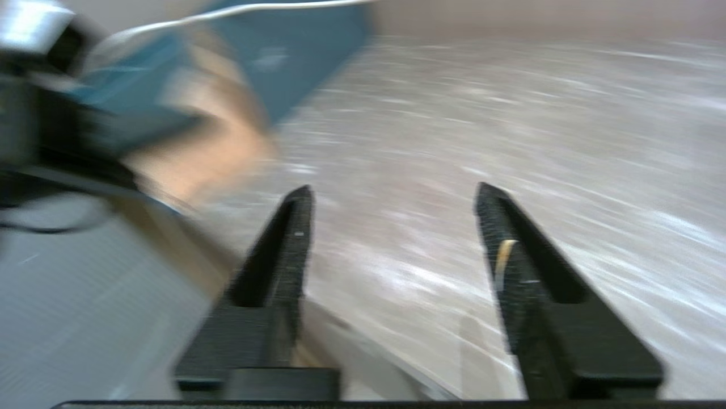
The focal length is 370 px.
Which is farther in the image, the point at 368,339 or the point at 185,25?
the point at 185,25

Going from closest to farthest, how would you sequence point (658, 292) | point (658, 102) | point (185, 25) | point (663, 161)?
point (658, 292) < point (663, 161) < point (658, 102) < point (185, 25)

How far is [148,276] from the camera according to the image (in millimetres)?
744

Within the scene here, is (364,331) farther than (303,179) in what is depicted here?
No

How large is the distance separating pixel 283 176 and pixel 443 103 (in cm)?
24.4

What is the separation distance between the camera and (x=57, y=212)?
604mm

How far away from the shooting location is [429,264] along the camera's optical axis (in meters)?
0.342

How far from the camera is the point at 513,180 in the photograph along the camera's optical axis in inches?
14.99

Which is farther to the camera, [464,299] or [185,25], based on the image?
[185,25]

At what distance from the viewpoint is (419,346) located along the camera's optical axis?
0.965 feet

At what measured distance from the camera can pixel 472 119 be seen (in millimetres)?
468

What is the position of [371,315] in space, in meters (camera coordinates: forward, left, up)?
(0.325, -0.006, -0.096)

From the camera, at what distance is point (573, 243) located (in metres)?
0.314

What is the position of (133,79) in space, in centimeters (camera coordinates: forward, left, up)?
(43.2, 27.3, 15.1)

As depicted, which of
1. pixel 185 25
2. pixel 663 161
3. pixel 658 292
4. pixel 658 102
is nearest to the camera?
pixel 658 292

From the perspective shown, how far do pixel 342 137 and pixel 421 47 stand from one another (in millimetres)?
256

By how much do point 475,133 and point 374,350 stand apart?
28.0 cm

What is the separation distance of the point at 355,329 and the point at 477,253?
0.129m

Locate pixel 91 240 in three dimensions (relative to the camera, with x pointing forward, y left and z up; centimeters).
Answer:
(64.5, 48.2, -5.9)

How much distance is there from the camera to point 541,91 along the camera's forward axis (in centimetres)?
46.6

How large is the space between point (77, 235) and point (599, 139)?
31.31 inches

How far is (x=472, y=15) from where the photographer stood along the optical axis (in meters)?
0.589

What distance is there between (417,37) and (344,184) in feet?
1.257
